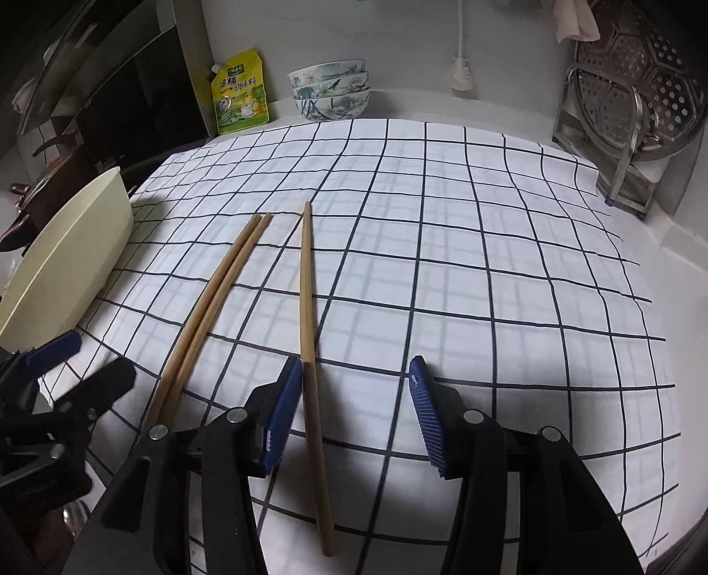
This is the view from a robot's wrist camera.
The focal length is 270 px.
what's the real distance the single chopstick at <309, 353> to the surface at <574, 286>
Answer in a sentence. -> The actual distance between the single chopstick at <309, 353> and the surface at <574, 286> is close to 17.9 centimetres.
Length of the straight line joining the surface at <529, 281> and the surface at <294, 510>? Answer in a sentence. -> In the real scene, the surface at <529, 281> and the surface at <294, 510> are separated by 18.4 centimetres, point to point.
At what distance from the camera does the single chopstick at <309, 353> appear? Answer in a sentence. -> From where the picture was taken, the single chopstick at <309, 353> is about 13.5 centimetres away.
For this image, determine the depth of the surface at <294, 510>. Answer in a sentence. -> Relative to the camera, the surface at <294, 510> sits at a depth of 9.1 centimetres.
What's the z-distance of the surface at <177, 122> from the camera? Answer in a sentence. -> Measured from the camera, the surface at <177, 122> is 39.1 centimetres away.
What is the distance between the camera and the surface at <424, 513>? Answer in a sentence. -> The camera sees the surface at <424, 513> at a depth of 8.6 centimetres.
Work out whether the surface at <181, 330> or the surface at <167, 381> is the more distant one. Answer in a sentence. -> For the surface at <181, 330> versus the surface at <167, 381>, the deeper object is the surface at <181, 330>.
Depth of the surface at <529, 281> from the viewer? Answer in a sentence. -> The z-distance from the camera to the surface at <529, 281> is 15.1 centimetres.
